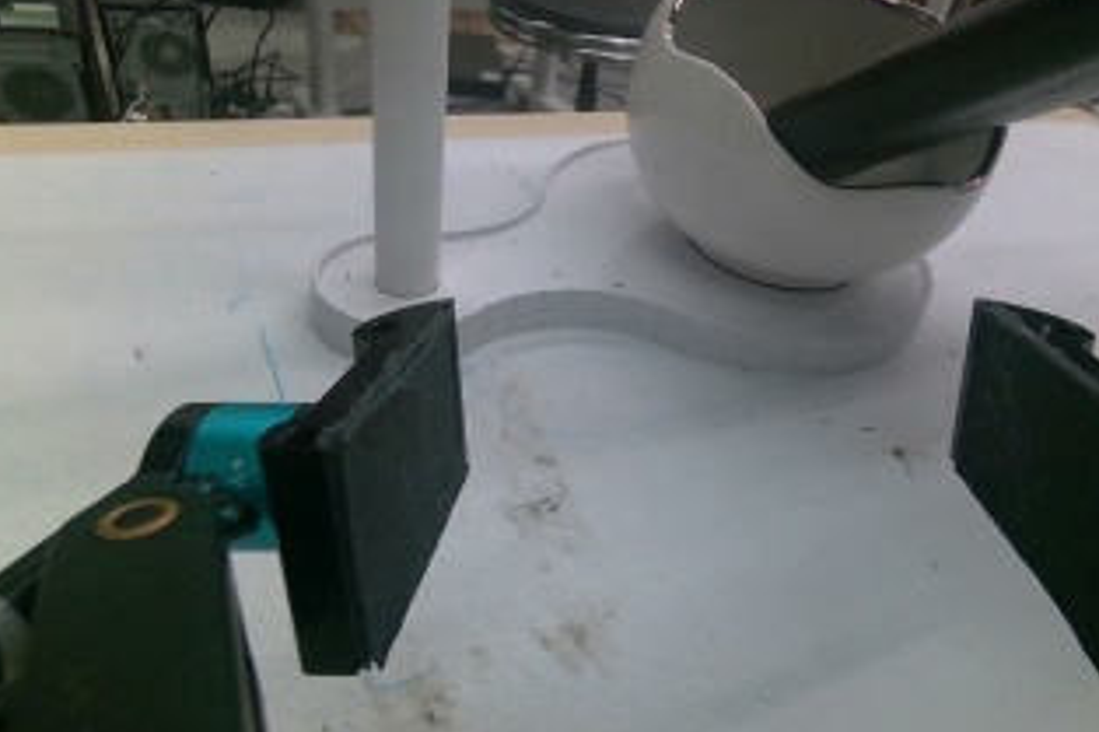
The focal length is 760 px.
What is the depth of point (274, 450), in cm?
6.8
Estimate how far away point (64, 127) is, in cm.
32.4
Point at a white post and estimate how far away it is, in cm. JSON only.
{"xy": [404, 232], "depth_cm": 23.2}
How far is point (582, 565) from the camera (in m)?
0.190
